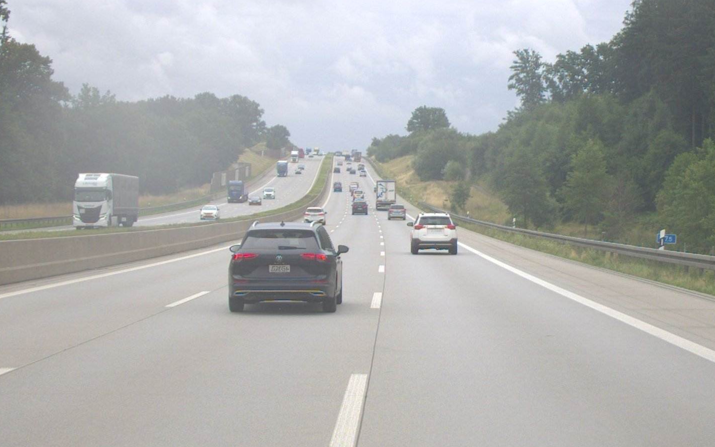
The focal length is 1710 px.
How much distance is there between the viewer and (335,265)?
24.9m

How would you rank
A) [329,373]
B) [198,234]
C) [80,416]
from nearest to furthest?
[80,416], [329,373], [198,234]

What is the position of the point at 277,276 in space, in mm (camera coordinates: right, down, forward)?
(-1151, 757, 24688)

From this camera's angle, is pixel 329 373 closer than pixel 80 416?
No

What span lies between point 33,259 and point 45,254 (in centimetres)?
148

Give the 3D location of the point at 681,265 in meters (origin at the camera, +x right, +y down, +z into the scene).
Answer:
(8.58, 1.09, 45.17)

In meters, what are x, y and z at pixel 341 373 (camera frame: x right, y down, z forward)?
(-0.16, 1.45, 16.75)

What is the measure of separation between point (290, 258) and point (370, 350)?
5.46 meters

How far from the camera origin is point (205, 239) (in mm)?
74315

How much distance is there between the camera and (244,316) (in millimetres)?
25858

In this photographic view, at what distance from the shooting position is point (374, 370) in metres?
17.1

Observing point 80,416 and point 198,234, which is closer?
point 80,416

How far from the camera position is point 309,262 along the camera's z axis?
2479 cm

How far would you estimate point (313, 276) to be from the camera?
24767 mm

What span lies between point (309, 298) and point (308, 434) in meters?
12.7

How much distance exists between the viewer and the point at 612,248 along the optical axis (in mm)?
58198

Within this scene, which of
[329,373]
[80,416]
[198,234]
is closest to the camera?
[80,416]

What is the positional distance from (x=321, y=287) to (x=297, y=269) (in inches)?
18.6

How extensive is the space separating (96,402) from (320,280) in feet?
35.5

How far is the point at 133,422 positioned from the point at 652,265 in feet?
115

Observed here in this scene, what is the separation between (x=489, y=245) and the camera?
78404mm

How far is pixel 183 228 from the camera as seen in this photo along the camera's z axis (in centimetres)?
6795
